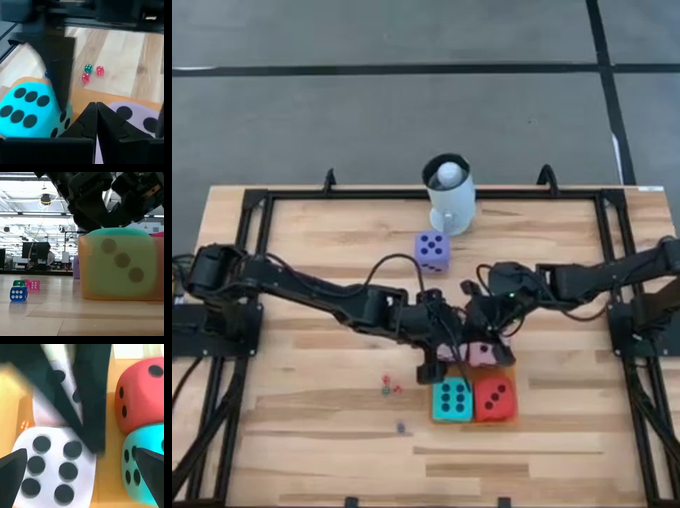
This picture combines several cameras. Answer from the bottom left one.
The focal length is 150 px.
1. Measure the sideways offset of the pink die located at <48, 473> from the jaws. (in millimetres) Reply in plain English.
Laterally, the pink die located at <48, 473> lies away from the gripper tips by 29 millimetres left.
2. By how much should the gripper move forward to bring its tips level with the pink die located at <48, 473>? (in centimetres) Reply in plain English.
For the fingertips to be even with the pink die located at <48, 473>, the arm must advance 1.1 centimetres.
